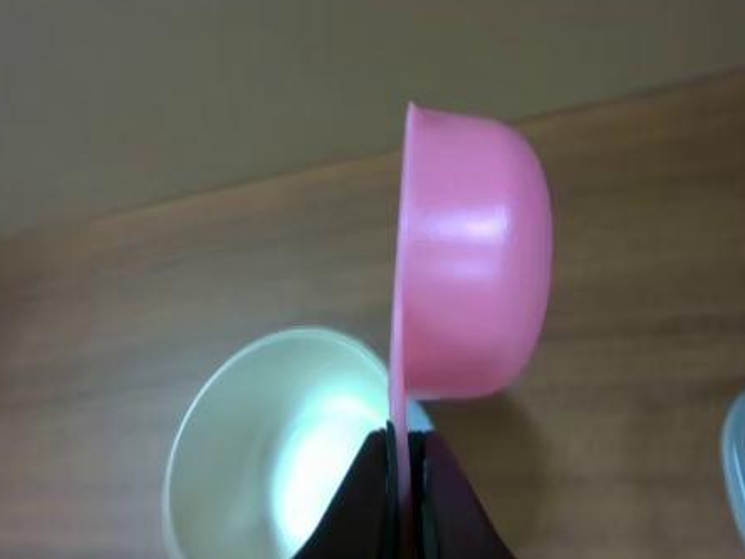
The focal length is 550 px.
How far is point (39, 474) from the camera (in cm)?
52.5
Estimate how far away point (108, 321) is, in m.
0.598
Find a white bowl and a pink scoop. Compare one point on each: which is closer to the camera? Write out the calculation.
White bowl: at (287, 408), depth ≈ 40.6 cm
Pink scoop: at (474, 222), depth ≈ 9.7 cm
Depths: 9.7 < 40.6
Answer: pink scoop
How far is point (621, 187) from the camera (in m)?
0.461
